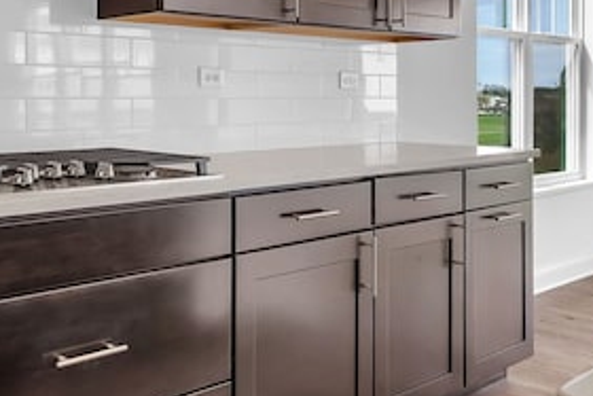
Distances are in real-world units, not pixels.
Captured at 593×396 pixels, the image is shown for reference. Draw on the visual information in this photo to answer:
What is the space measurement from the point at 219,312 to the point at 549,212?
3.54 meters

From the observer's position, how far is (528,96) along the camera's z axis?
5.10 m

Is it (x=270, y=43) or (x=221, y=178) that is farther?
(x=270, y=43)

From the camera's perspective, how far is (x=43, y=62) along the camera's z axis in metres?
2.35

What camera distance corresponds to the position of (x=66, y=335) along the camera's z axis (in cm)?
178

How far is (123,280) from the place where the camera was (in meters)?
1.89

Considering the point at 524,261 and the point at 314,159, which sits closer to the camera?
the point at 314,159

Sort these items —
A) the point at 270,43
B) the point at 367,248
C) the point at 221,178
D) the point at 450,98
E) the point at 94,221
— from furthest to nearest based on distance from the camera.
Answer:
the point at 450,98, the point at 270,43, the point at 367,248, the point at 221,178, the point at 94,221

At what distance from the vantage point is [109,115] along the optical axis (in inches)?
101

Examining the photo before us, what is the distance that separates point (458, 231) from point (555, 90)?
279cm

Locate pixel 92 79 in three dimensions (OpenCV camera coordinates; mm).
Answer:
(-673, -390, 2509)

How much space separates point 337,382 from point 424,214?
68 centimetres

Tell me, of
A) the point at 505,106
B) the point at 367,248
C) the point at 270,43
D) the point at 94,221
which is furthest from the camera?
the point at 505,106

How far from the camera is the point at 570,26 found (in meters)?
5.55

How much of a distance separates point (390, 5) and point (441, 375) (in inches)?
54.5

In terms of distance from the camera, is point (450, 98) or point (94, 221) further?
point (450, 98)

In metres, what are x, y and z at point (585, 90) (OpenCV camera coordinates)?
(1.90, -0.75, 5.66)

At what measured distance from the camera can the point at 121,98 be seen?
261cm

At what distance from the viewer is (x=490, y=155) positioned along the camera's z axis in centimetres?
323

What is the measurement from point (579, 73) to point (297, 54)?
3037 millimetres

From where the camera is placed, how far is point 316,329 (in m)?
2.48

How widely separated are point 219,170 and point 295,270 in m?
0.37

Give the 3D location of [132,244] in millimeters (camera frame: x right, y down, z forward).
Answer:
(-401, 115, 1902)
